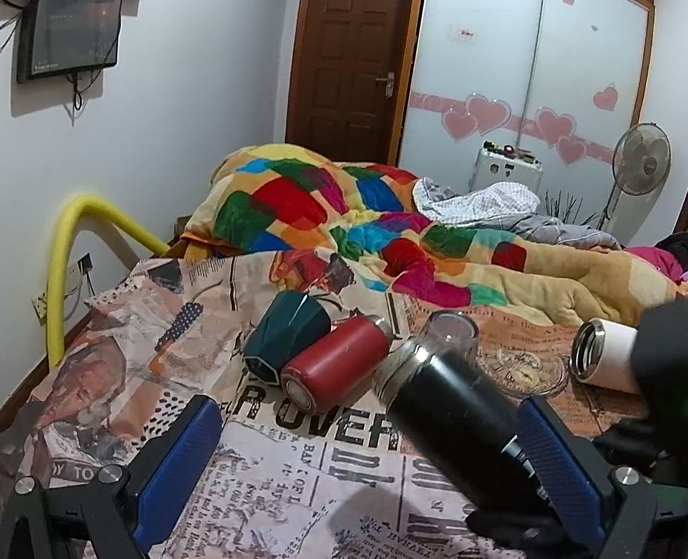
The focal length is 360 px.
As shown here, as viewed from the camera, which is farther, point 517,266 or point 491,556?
point 517,266

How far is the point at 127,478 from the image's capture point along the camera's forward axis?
6.6 centimetres

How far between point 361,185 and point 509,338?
64.0 cm

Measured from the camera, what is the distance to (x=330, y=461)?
0.288 metres

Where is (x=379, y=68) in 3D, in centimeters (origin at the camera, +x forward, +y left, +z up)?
(235.8, -24.5, 160.3)

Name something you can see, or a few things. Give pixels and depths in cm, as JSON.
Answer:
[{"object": "red bottle", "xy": [335, 363], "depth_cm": 32.5}, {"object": "newspaper-print tablecloth", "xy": [275, 482], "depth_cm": 26.7}]

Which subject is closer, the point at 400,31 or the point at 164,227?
the point at 164,227

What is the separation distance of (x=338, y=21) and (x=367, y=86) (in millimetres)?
605

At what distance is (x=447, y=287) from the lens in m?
0.703

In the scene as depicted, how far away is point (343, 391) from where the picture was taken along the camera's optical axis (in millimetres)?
325

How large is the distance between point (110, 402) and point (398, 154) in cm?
206.4

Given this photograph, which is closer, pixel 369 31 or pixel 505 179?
pixel 505 179

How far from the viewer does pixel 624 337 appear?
323 mm

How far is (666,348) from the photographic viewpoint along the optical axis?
0.074 m

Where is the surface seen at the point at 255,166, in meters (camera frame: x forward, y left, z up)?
(0.868, 0.228, 0.290)

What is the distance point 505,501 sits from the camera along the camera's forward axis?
14.5 cm

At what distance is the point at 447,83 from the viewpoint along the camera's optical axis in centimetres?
183.5

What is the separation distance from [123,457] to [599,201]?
2587mm
